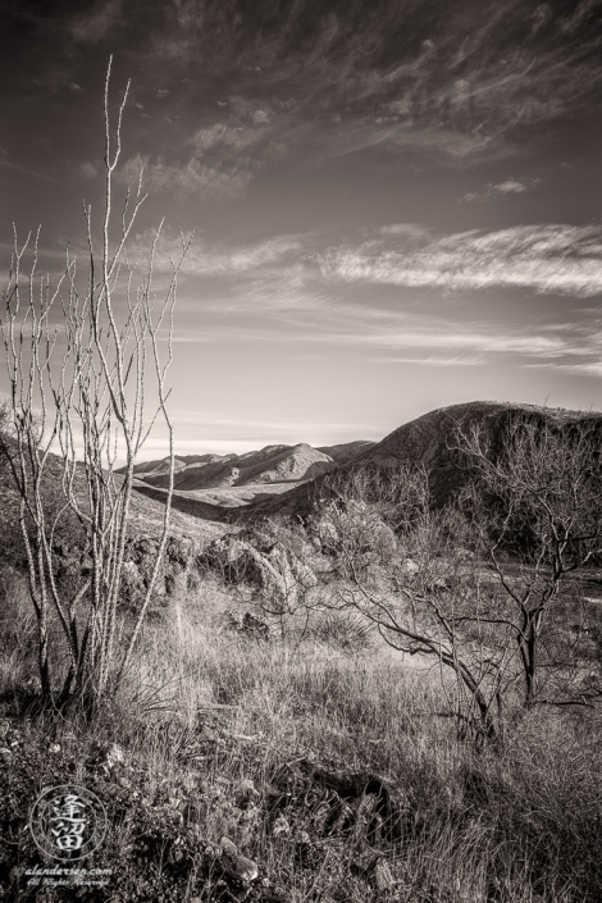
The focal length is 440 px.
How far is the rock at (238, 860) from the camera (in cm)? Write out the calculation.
Edges: (219, 841), (258, 877)
Real span ≈ 18.7 cm
Span in pixels = sqrt((258 - 219)^2 + (877 - 841)^2) = 53 px
Depth = focal length * real span / span in pixels = 440 * 18.7 / 53 = 155.2 cm
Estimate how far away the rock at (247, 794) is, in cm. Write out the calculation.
Edges: (245, 778), (245, 809)
Real span ≈ 15.3 cm
Span in pixels = 809 - 778 = 31 px
Depth = focal length * real span / span in pixels = 440 * 15.3 / 31 = 217.2 cm
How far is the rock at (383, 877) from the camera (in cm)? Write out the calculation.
Edges: (377, 861), (389, 891)
Real span ≈ 12.4 cm
Span in pixels = sqrt((389 - 377)^2 + (891 - 861)^2) = 32 px
Depth = focal length * real span / span in pixels = 440 * 12.4 / 32 = 170.5 cm
